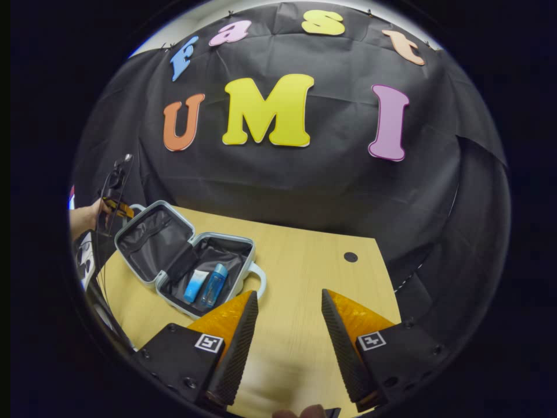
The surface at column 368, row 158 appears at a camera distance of 669 mm.
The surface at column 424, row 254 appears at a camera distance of 790 mm.
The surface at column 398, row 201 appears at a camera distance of 708 mm.
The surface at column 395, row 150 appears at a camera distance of 618 mm.
